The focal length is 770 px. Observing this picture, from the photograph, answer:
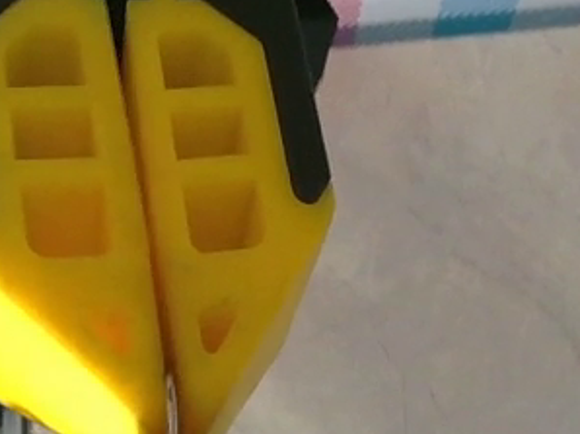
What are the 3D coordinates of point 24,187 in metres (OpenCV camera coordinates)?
(-0.032, -0.004, 0.090)

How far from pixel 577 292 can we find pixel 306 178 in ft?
1.66

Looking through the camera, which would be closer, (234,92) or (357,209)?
(234,92)

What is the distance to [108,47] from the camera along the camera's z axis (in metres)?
0.10

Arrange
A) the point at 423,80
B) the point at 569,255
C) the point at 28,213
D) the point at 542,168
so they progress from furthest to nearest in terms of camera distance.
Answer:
the point at 423,80 > the point at 542,168 > the point at 569,255 > the point at 28,213

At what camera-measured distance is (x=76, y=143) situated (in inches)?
3.85

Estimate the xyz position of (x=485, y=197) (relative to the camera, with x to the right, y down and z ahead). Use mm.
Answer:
(149, -15, 630)

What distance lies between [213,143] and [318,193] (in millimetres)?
16

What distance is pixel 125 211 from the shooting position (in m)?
0.09

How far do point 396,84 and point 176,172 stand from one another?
0.65 metres

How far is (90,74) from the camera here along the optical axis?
99mm

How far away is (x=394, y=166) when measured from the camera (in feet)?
2.12

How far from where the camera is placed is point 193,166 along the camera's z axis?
99 millimetres

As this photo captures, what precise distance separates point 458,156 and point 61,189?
59.6 cm

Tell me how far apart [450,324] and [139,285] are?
467 mm

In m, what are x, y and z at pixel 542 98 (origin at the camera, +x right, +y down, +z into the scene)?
(0.222, -0.107, 0.733)

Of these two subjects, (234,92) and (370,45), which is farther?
(370,45)

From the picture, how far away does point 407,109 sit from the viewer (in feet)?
2.31

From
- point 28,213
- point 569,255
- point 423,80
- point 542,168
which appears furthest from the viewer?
point 423,80

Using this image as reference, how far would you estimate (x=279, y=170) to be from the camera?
0.10 m

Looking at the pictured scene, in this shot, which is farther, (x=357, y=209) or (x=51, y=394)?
(x=357, y=209)

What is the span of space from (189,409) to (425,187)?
1.827 ft

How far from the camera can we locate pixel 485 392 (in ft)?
1.65
